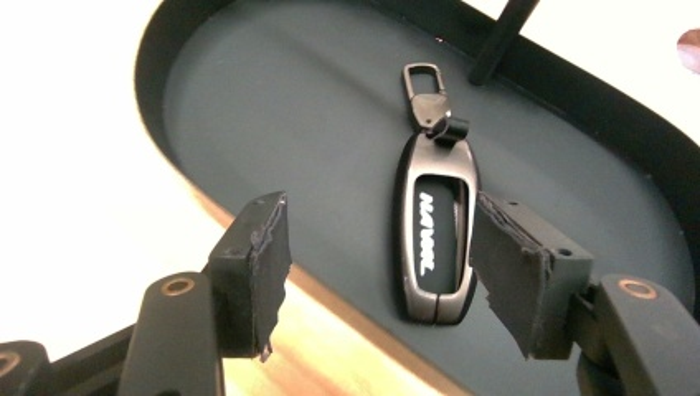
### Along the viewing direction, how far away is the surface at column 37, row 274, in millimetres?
164

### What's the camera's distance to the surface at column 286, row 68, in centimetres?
20

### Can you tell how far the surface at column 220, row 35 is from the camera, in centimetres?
21

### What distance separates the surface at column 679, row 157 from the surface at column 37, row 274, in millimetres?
306

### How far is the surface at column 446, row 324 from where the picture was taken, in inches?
6

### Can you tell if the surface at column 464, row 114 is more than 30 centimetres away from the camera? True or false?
false

